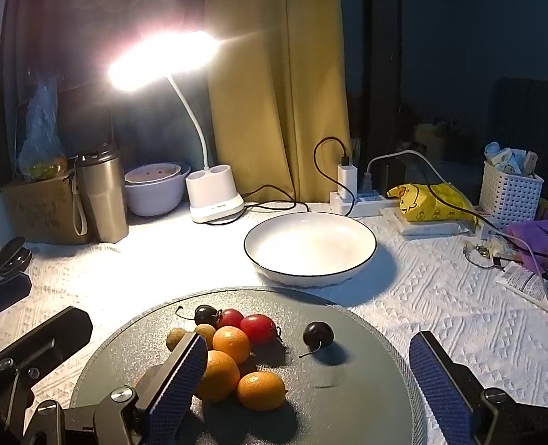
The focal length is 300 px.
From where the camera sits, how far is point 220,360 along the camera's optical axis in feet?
0.677

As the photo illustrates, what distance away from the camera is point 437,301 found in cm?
29.5

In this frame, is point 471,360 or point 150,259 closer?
point 471,360

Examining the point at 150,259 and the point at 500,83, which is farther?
the point at 500,83

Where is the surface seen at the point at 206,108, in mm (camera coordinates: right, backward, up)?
(-137, -548, 226)

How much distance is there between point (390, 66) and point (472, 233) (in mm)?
356

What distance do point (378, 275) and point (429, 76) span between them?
44.4cm

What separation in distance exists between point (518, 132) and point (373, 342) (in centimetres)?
65.7

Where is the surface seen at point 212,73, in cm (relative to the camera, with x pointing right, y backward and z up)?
(-11.9, -49.1, 27.7)

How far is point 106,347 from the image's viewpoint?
26.0 cm

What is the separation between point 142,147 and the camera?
0.620 metres

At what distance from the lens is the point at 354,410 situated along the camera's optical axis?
190 millimetres

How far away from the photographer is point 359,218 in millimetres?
512

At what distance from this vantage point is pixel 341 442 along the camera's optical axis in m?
0.165

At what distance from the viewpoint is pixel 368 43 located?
1.590 ft

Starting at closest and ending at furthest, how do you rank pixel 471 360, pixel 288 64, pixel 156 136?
pixel 471 360, pixel 288 64, pixel 156 136

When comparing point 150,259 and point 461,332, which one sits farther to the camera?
point 150,259

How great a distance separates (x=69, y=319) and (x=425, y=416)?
0.245m

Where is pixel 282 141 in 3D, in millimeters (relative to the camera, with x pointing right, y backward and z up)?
(14, -536, 151)

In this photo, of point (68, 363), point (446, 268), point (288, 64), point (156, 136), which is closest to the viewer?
point (68, 363)

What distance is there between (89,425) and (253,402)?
0.516 ft

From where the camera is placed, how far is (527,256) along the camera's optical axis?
0.983ft

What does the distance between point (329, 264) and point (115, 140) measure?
1.716ft
